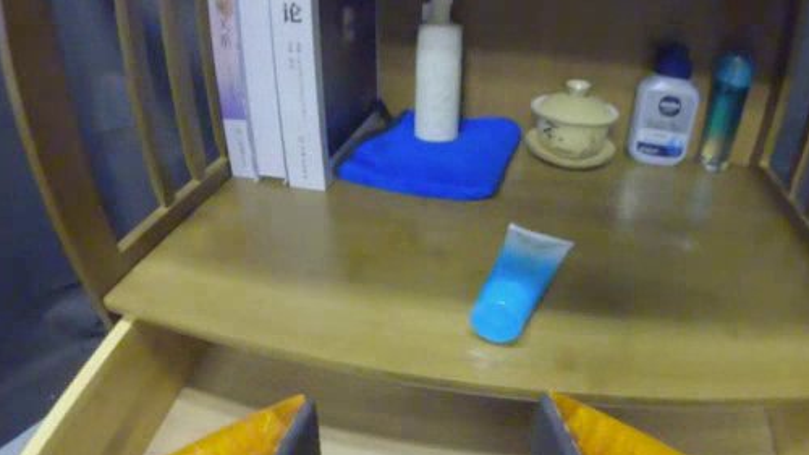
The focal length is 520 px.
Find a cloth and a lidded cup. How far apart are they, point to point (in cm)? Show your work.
Cloth: at (431, 157), depth ≈ 46.1 cm
Lidded cup: at (573, 122), depth ≈ 44.0 cm
Difference across the image ≈ 12.9 cm
Depth difference = 46.1 − 44.0 = 2.1 cm
Total distance = √(difference across the image² + depth difference²) = √(12.9² + 2.1²) = 13.1 cm
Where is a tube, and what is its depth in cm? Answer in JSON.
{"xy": [518, 284], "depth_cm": 28.8}
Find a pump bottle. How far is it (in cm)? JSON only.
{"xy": [439, 60], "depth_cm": 47.5}
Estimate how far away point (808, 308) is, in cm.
28.8
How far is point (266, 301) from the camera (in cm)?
30.7
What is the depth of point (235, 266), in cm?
33.9
